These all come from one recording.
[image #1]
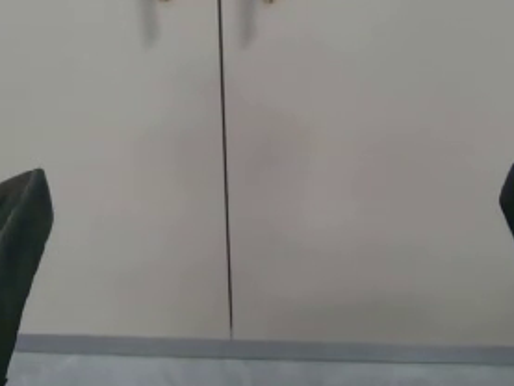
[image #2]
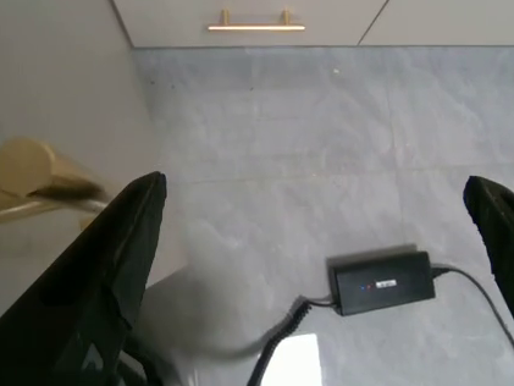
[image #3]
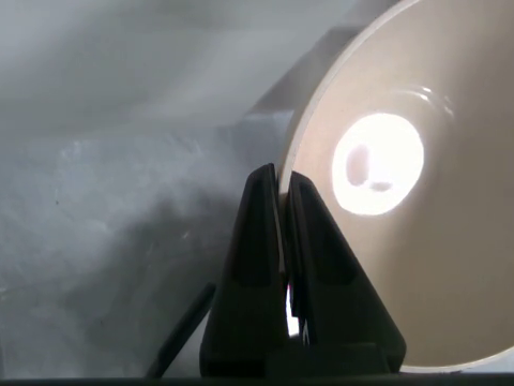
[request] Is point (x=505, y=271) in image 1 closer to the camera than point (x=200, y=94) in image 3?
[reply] No
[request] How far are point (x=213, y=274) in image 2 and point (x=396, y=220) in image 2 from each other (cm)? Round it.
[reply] 40 centimetres
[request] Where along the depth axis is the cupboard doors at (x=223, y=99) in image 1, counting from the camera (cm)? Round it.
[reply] 57 centimetres
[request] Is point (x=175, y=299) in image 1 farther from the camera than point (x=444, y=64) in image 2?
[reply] No
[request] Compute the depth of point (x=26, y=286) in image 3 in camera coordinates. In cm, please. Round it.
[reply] 59 centimetres
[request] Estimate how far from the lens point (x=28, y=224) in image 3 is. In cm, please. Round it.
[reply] 60 centimetres
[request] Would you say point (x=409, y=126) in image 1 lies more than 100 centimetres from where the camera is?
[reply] No
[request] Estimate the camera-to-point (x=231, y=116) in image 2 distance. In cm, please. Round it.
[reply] 83 centimetres
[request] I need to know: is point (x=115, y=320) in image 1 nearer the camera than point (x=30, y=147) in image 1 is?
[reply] No
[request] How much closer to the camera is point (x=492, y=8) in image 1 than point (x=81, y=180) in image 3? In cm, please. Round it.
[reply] 12 centimetres
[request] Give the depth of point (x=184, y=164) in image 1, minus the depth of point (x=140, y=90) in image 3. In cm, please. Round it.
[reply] 21 centimetres
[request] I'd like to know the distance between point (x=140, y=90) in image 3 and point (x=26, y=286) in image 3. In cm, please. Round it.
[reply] 43 centimetres
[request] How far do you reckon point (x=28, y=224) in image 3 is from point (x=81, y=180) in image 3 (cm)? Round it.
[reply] 12 centimetres
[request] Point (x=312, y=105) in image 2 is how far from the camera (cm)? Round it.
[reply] 85 centimetres
